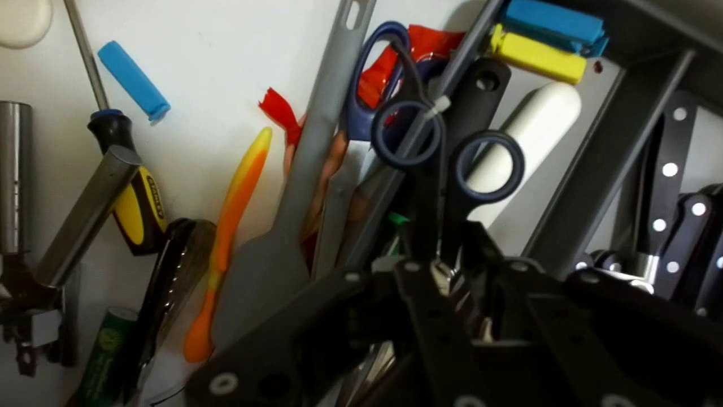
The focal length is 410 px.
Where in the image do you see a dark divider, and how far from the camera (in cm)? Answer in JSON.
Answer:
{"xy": [604, 164], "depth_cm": 24.5}

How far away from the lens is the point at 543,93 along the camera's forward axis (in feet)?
0.793

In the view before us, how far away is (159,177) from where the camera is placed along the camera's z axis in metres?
0.281

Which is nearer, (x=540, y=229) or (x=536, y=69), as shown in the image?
(x=536, y=69)

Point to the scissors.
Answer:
(479, 196)

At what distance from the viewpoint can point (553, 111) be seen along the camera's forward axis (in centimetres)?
23.9

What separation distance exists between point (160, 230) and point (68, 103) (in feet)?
0.358

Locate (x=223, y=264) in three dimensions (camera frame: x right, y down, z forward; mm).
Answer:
(-93, 39, 275)

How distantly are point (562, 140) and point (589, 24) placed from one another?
6.9 centimetres

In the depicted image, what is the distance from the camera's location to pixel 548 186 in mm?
268

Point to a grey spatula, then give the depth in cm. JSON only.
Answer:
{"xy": [265, 283], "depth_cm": 27.0}

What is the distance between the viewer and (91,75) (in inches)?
10.74

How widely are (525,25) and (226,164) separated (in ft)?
0.664

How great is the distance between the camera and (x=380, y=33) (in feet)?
0.840

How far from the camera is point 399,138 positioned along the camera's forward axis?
0.257 m

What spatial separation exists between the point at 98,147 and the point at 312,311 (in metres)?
0.251

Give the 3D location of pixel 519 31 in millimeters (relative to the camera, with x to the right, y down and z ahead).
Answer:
(89, -100, 240)

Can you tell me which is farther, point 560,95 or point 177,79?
point 177,79

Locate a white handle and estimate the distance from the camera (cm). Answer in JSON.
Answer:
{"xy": [551, 122], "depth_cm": 24.0}

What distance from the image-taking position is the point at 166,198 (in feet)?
0.925
